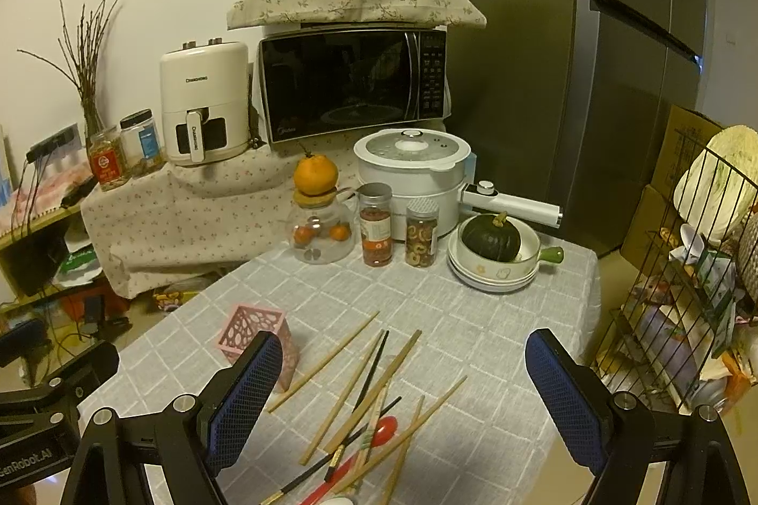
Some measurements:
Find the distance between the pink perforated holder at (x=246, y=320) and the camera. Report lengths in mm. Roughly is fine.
396

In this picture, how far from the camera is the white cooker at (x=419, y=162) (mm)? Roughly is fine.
564

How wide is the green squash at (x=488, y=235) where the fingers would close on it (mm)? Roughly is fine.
98

